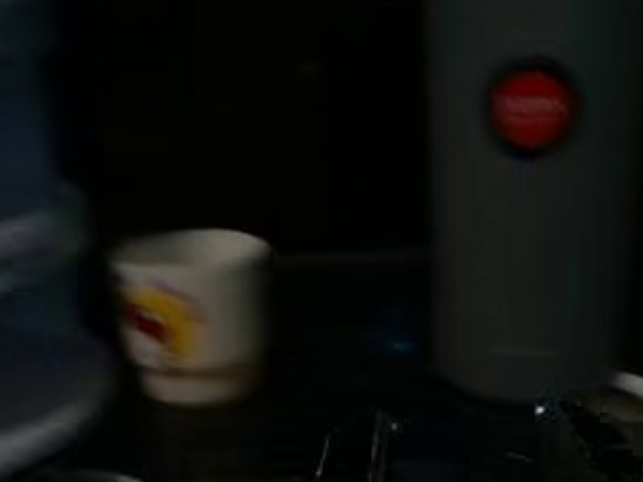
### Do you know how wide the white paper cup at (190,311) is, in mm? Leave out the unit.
81

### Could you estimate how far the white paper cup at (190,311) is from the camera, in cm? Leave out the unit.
44.8

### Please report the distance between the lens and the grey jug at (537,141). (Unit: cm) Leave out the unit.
41.6

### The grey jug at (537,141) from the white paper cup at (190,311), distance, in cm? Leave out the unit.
20.1

